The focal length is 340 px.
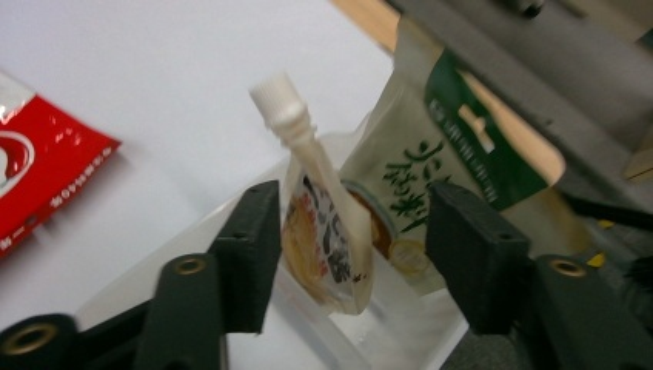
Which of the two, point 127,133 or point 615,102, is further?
point 615,102

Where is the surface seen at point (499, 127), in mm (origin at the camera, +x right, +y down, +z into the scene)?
(72, -24, 137)

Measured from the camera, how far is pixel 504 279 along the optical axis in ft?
0.235

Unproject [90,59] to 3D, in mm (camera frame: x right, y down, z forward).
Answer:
(-216, -116, 304)

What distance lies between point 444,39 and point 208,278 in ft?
4.938

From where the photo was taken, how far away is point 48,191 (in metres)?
0.237

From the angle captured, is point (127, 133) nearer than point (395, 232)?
No

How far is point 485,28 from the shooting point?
1.419 meters

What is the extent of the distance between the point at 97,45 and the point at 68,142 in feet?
0.365

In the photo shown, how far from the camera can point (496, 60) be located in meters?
1.343

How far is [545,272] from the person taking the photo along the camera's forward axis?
0.065m

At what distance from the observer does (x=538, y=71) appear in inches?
53.59

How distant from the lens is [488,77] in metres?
1.297

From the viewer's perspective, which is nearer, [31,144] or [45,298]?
[45,298]

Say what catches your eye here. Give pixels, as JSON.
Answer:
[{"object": "spouted pouch", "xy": [324, 224]}]

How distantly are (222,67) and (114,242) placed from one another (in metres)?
0.188

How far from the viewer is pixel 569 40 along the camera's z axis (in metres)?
1.491

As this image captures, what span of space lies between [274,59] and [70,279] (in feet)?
0.851
